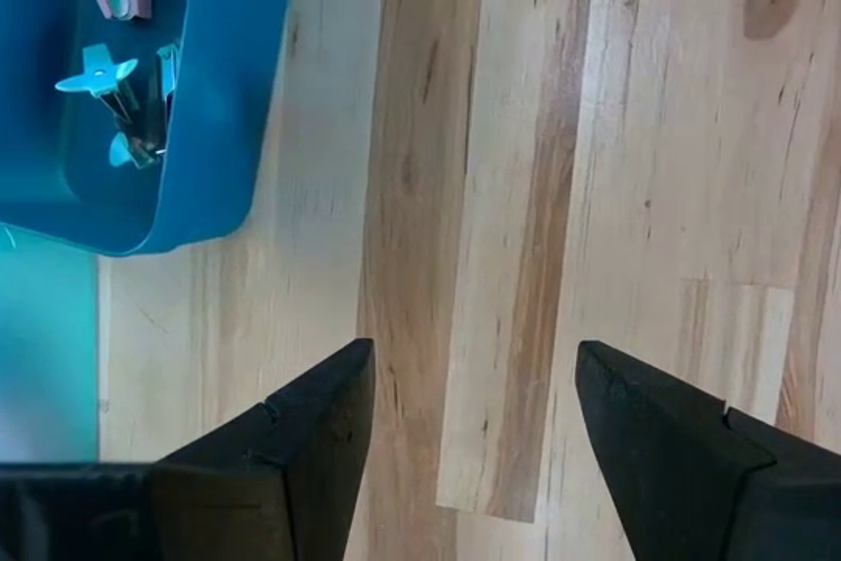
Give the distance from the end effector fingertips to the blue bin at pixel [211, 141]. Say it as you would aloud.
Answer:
one hundred fifty-two millimetres
